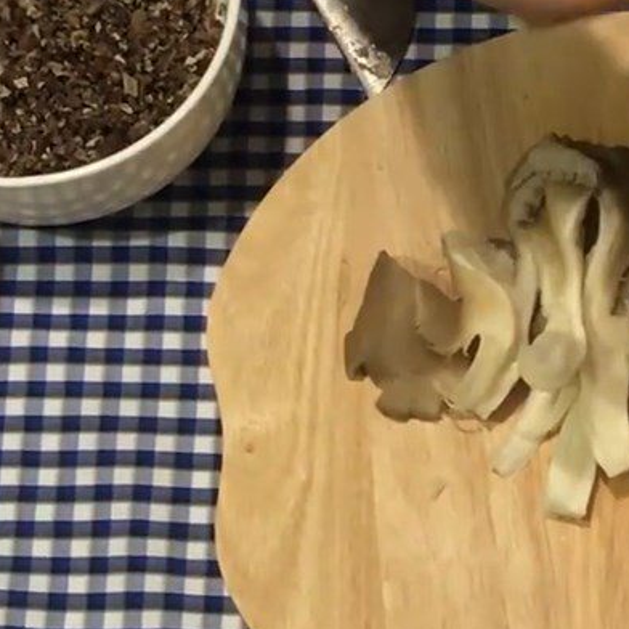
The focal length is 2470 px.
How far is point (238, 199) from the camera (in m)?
0.831
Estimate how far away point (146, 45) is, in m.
0.803
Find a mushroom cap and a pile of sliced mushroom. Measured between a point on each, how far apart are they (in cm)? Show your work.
Mushroom cap: pixel (393, 345), depth ≈ 76.3 cm
Pile of sliced mushroom: pixel (605, 326), depth ≈ 76.9 cm
Gap across the image ≈ 6.6 cm
Depth gap = 76.9 − 76.3 = 0.6 cm
Total distance = √(gap across the image² + depth gap²) = √(6.6² + 0.6²) = 6.6 cm
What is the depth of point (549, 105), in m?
0.801
